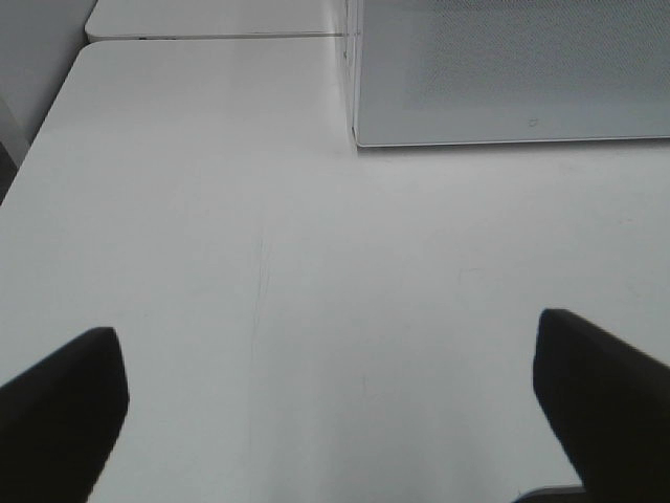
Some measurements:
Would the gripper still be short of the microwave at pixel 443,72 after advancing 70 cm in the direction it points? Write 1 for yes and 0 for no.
0
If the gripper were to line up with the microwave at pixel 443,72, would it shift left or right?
right
